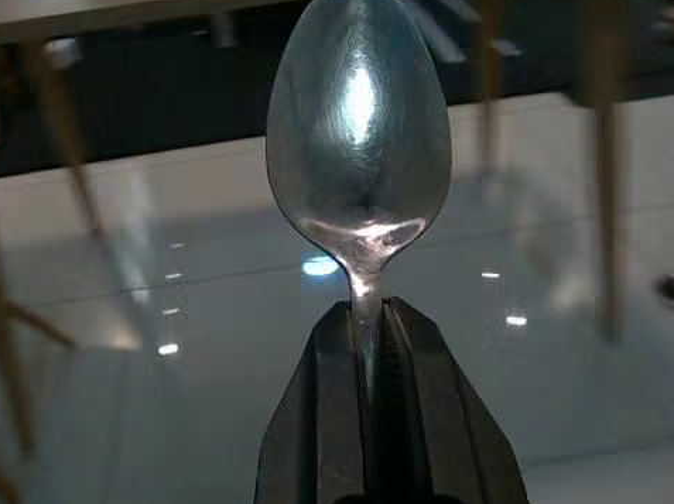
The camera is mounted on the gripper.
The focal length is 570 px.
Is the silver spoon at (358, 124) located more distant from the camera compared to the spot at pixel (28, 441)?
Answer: no
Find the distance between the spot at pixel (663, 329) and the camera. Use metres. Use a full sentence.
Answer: From the viewpoint of this photo, the spot at pixel (663, 329) is 0.987 m away.
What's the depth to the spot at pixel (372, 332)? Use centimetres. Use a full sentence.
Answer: In camera coordinates, the spot at pixel (372, 332) has a depth of 9.3 cm.
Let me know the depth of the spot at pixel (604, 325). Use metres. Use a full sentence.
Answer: The spot at pixel (604, 325) has a depth from the camera of 0.971 m.
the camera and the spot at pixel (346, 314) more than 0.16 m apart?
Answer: no
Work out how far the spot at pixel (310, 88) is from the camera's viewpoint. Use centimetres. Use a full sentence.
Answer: The spot at pixel (310, 88) is at a depth of 12.3 cm.
